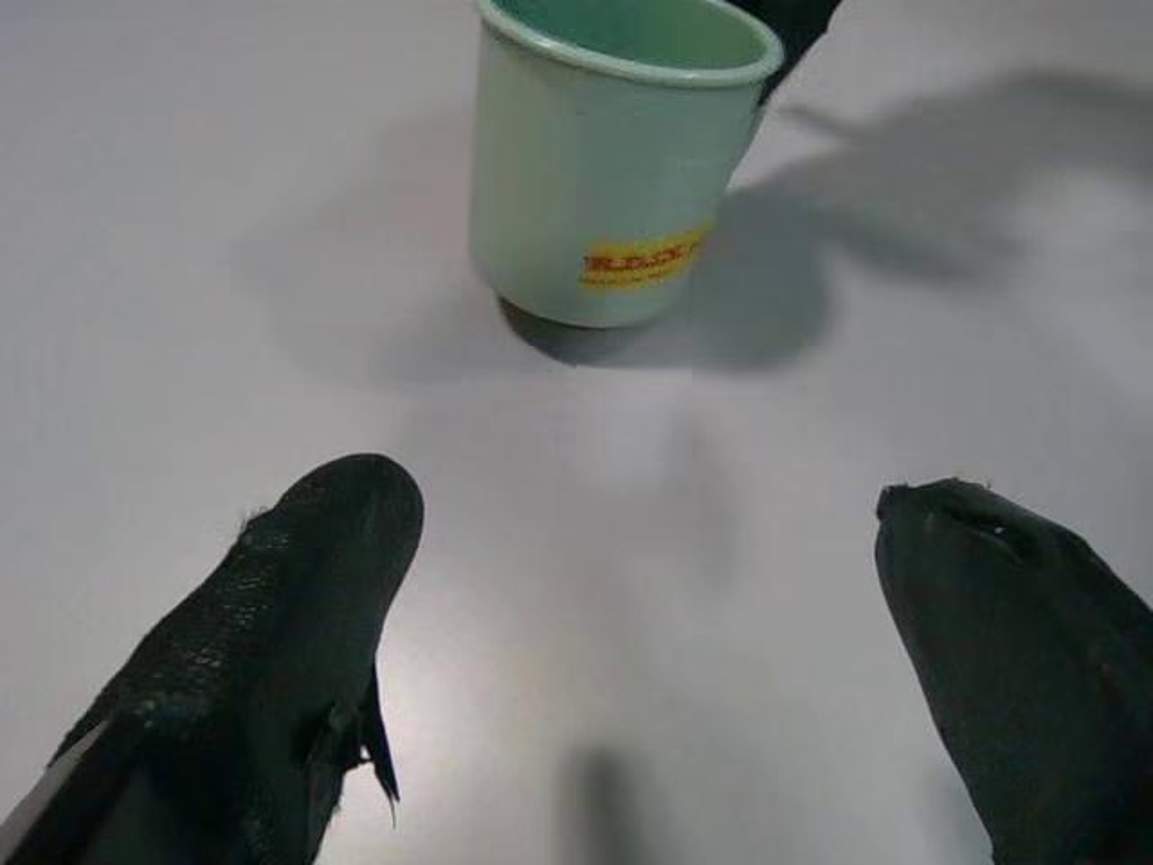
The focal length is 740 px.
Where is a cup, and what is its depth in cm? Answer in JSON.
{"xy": [622, 107], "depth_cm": 17.1}
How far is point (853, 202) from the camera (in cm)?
28.8
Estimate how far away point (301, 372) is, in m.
0.229
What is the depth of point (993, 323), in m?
0.255
